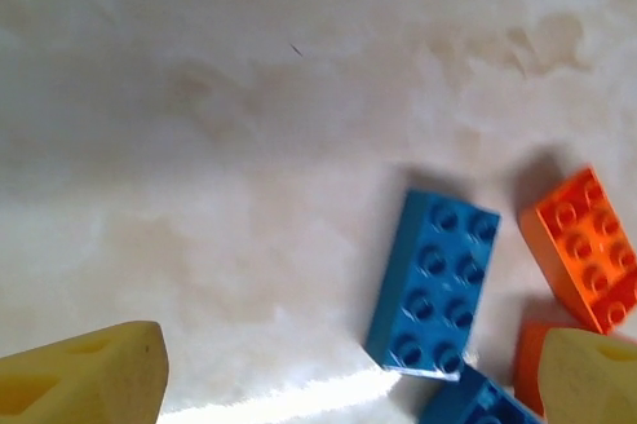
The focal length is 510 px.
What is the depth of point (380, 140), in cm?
19.3
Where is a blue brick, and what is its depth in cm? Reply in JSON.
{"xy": [434, 283], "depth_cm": 18.0}
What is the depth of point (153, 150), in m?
0.168
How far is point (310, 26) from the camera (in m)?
0.184
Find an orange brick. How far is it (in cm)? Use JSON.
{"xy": [585, 248], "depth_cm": 19.8}
